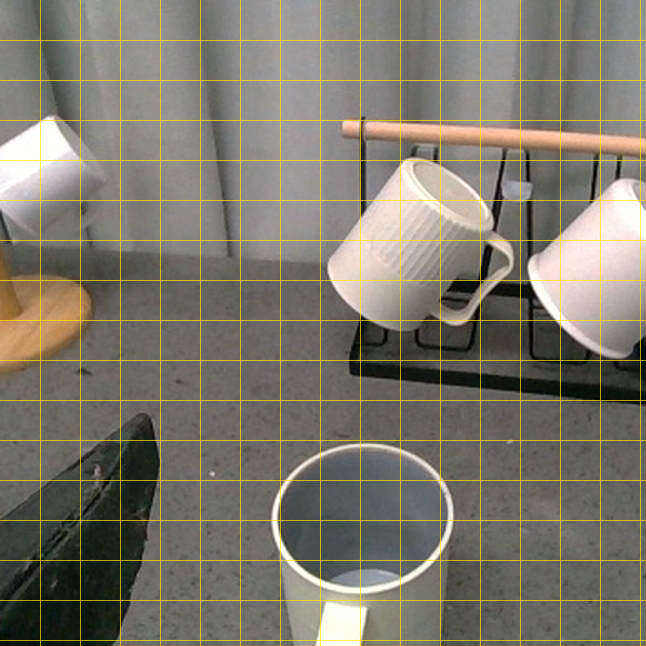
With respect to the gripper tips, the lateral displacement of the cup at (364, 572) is 1.8 cm left.
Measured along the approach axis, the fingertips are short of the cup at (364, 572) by 18.9 cm.
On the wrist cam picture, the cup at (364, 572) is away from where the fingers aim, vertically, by 27.8 cm down.
